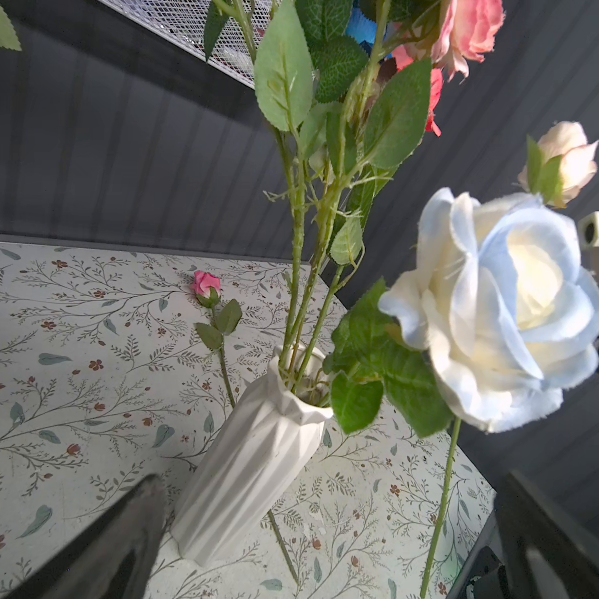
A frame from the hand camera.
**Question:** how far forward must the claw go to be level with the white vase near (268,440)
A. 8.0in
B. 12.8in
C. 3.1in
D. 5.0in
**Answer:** D

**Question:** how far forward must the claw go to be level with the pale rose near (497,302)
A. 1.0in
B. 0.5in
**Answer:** A

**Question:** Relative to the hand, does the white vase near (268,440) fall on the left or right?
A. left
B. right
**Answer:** A

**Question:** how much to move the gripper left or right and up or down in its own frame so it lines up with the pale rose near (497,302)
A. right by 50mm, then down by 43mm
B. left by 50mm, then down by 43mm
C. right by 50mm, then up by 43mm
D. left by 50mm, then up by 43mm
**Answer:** C

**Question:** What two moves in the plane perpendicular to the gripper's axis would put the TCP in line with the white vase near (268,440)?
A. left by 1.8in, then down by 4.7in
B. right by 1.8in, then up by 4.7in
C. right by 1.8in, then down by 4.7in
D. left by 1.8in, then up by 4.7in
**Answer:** A

